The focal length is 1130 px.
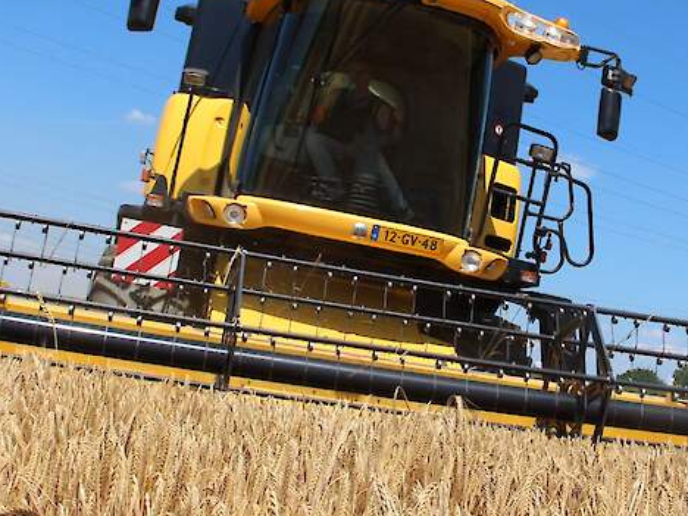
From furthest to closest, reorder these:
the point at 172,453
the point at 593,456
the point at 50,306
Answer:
the point at 50,306, the point at 593,456, the point at 172,453

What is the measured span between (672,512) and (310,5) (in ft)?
15.8

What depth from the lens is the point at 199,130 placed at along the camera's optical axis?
23.4ft

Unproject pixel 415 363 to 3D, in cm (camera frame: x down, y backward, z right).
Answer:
(54, -584, 37)

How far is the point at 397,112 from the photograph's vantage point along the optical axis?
6.49 meters

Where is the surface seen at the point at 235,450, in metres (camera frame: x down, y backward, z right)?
(0.41, -2.46, -0.23)

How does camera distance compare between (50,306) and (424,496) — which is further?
(50,306)

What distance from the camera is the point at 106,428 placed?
98.7 inches

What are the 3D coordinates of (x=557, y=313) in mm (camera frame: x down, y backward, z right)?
(322, -6427, 1227)

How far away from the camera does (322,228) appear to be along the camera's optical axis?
6080 millimetres

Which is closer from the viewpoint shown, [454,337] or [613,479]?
[613,479]

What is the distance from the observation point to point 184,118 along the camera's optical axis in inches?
277

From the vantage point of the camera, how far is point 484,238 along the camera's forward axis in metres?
6.90

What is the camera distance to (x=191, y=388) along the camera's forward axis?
4.17 metres

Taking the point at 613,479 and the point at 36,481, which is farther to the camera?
the point at 613,479

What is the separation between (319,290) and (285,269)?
0.77ft

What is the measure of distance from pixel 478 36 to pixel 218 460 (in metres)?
4.79

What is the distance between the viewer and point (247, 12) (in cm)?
694

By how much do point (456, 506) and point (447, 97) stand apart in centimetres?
471

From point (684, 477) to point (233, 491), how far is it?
5.47 ft

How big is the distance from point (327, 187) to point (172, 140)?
1562mm

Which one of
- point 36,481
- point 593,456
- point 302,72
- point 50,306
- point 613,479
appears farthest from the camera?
point 302,72

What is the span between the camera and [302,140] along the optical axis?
6.37 meters
